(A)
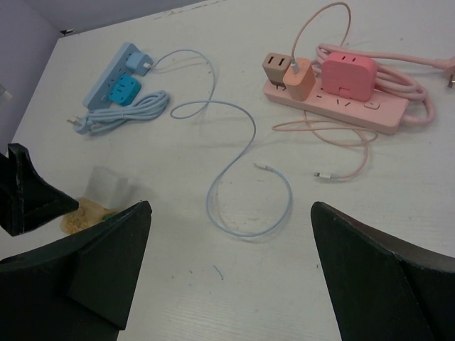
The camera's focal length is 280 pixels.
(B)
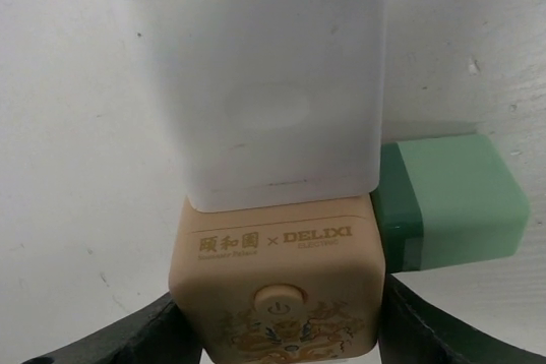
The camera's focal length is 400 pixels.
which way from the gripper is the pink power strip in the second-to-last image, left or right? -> right
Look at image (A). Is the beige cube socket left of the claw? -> no
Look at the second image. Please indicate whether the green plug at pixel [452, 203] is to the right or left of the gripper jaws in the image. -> right
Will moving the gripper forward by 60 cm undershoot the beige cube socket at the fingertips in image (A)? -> no
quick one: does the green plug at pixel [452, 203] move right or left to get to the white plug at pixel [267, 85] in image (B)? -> left
